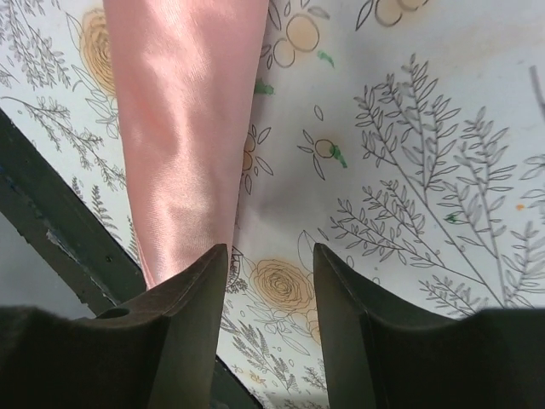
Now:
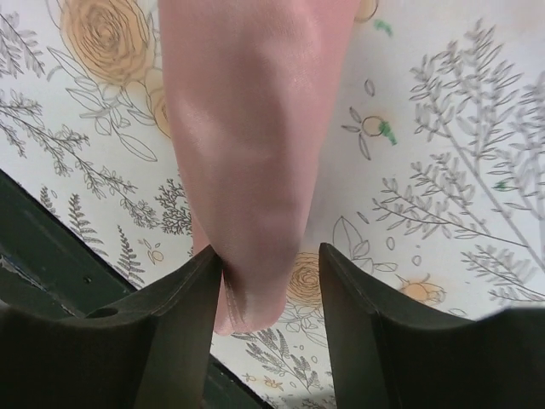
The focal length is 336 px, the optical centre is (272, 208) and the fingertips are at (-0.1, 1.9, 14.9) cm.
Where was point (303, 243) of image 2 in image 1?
[273, 250]
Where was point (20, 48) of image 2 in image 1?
[54, 64]
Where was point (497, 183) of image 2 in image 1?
[448, 215]
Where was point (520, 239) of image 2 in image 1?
[477, 275]
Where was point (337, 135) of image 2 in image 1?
[294, 154]
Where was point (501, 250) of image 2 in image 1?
[459, 284]
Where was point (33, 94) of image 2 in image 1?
[64, 101]
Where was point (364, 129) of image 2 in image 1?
[317, 151]
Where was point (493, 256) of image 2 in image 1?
[451, 288]
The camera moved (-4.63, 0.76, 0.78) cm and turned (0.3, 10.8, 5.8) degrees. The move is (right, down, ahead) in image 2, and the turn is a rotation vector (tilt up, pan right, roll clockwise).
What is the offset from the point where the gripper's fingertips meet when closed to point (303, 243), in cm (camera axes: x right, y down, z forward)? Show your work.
In image 1: (273, 250)
Lens distortion: small
Without the rotation = (273, 250) rotated by (-0.3, -10.8, -5.8) degrees = (213, 255)
Disparity in x = 213 - 303 = -90 px
Pixels from centre = 213 - 272 = -59 px
Depth = (focal length × move right - pixels from centre × move ahead) / disparity = (336 × (-4.63) - (-59) × 0.78) / (-90) = (-1555.68 - (-46.02)) / (-90) = -1509.66 / (-90) = 16.8 cm
Right of the camera = (x - centre x) × depth / focal length = (303 - 272) × 16.8 / 336 = 1.6 cm
Down from the camera = (y - centre y) × depth / focal length = (243 - 208) × 16.8 / 336 = 1.8 cm
Offset = (right, down, depth) - fingertips = (1.6, 1.8, 16.8) - (-0.1, 1.9, 14.9) = (1.7, -0.1, 1.9) cm
Would the fingertips close on that exact spot? maybe
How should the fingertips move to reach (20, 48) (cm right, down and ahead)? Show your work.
In image 1: (54, 64)
Lens distortion: small
Without the rotation = (54, 64) rotated by (-0.3, -10.8, -5.8) degrees = (-66, 72)
Disparity in x = -66 - 20 = -86 px
Pixels from centre = -66 - 272 = -338 px
Depth = (focal length × move right - pixels from centre × move ahead) / disparity = (336 × (-4.63) - (-338) × 0.78) / (-86) = (-1555.68 - (-263.64)) / (-86) = -1292.04 / (-86) = 15.0 cm
Right of the camera ≈ -11.4 cm
Down from the camera ≈ -7.3 cm
Offset = (right, down, depth) - fingertips = (-11.4, -7.3, 15.0) - (-0.1, 1.9, 14.9) = (-11.3, -9.2, 0.1) cm
Would the fingertips close on that exact spot? no
